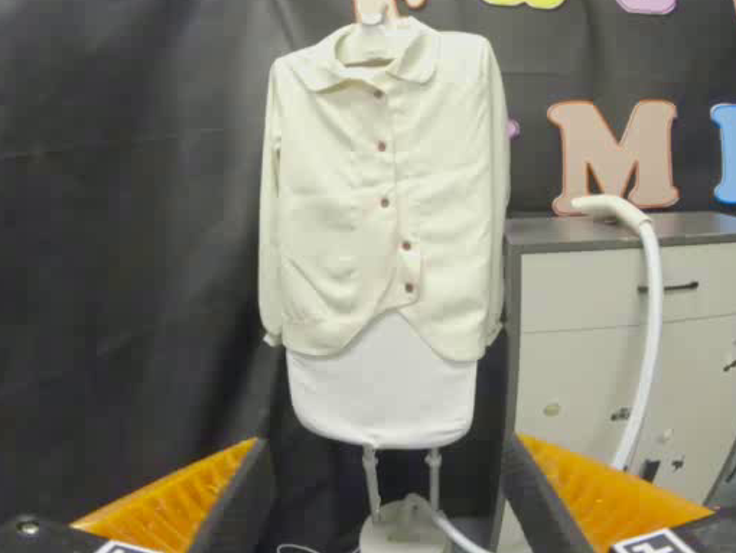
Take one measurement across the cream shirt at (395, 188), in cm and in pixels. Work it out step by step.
Actual span ≈ 42.0 cm
Endpoints: (262, 182), (508, 194)
Span in pixels = √((508 - 262)² + (194 - 182)²) = 246 px
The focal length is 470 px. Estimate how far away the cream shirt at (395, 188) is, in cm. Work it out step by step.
Depth = focal length × actual span / span in pixels = 470 × 42.0 / 246 = 80.2 cm
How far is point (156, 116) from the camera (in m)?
0.780
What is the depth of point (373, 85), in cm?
73.6
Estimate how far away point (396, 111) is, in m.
0.748
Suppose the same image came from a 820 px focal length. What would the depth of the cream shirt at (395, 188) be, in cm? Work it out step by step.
Depth = focal length × actual span / span in pixels = 820 × 42.0 / 246 = 140.0 cm
